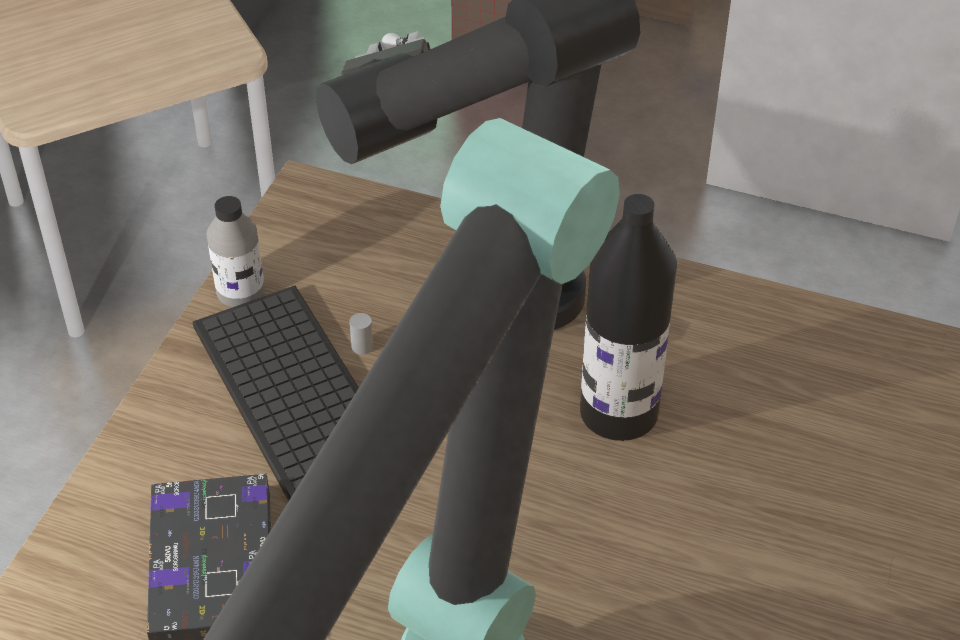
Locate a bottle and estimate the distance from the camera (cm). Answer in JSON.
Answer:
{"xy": [235, 254], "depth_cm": 185.6}

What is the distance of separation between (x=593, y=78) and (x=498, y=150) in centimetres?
44.5

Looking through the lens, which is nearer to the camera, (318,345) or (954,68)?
(318,345)

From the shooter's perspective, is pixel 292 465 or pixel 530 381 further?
pixel 292 465

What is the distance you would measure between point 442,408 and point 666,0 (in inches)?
95.81

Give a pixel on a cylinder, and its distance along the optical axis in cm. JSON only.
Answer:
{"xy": [361, 333], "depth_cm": 184.0}

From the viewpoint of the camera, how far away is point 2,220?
9.965 ft

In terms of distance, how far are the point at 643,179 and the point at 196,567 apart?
66.75 inches

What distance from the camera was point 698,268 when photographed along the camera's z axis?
196.4 centimetres

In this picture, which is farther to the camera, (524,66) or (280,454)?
(280,454)

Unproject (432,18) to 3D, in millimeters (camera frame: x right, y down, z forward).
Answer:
(-102, -648, 3478)

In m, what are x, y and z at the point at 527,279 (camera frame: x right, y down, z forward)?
(0.035, -0.030, 1.193)

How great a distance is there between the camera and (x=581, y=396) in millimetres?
1785

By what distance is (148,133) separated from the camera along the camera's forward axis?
10.539 ft

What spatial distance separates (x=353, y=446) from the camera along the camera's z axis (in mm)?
1128

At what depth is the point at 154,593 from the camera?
5.245ft

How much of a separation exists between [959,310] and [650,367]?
1358mm

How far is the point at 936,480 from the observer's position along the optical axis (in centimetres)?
174.1

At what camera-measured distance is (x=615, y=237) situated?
1606 mm
